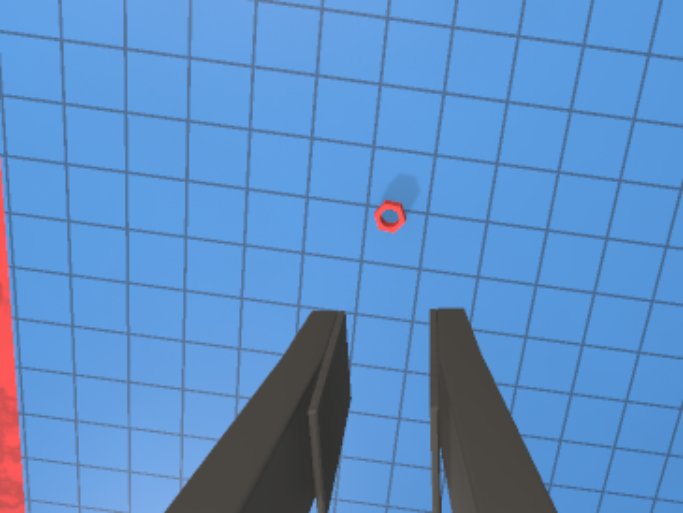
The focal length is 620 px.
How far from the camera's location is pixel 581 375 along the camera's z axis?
8.90 inches

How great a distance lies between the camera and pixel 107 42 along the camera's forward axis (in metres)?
0.210

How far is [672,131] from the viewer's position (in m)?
0.187

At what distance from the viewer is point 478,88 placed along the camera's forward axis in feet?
0.635

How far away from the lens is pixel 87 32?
0.689ft

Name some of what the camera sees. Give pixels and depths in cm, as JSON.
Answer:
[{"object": "nut", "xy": [390, 225], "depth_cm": 21.3}]

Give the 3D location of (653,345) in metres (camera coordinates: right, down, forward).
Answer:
(0.115, 0.033, 0.216)

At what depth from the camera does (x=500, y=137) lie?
19.8cm

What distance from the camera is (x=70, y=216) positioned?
0.237 metres

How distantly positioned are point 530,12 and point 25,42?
0.544ft

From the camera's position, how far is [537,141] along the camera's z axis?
0.644 ft

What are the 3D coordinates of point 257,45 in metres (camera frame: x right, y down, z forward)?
(-0.027, -0.069, 0.201)
